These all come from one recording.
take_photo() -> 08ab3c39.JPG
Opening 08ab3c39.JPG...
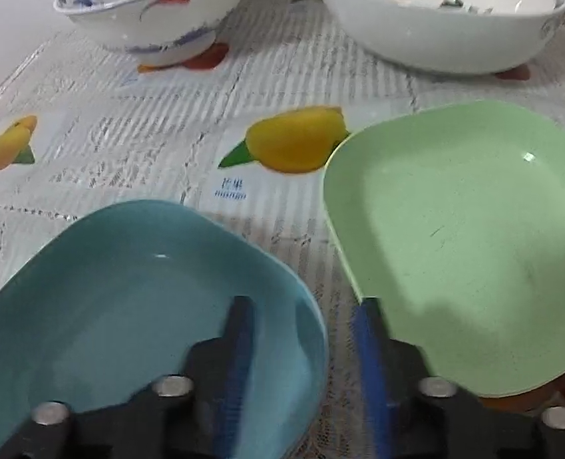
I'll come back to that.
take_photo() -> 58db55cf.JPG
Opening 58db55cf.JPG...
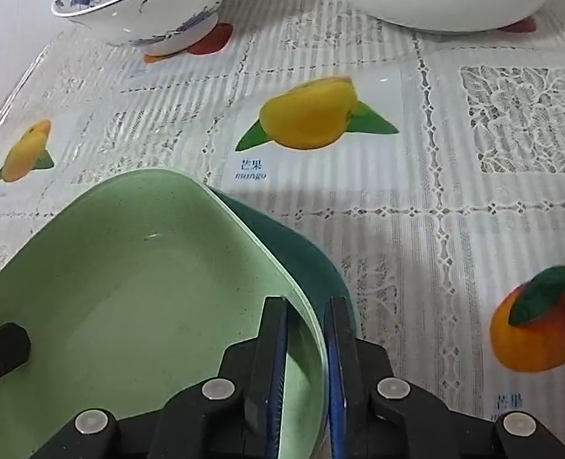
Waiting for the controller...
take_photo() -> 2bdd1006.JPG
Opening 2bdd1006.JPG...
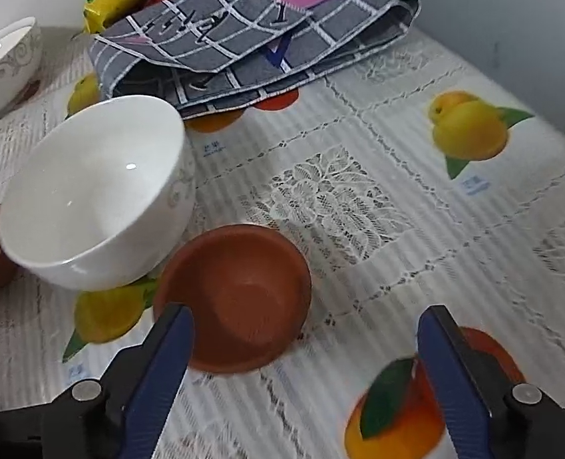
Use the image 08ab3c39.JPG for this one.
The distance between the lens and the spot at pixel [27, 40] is 451 mm.
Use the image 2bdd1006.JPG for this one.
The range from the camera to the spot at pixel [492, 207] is 203 mm.
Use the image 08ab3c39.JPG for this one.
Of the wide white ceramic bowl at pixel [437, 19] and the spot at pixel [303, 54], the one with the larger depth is the spot at pixel [303, 54].
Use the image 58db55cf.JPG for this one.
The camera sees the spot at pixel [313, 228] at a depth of 195 mm.
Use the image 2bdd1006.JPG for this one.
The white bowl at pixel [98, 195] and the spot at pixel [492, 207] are 240 mm apart.
